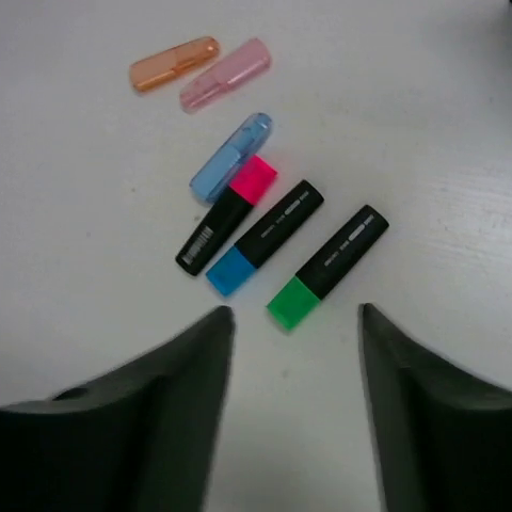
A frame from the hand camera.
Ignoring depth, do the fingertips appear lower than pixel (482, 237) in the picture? Yes.
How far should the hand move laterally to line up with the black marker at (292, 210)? Left by 7 mm.
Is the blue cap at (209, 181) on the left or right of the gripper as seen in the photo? Left.
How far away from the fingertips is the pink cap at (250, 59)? About 273 mm.
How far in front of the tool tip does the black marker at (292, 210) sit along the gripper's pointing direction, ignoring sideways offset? About 145 mm.
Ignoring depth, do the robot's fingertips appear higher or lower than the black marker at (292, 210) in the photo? Lower.
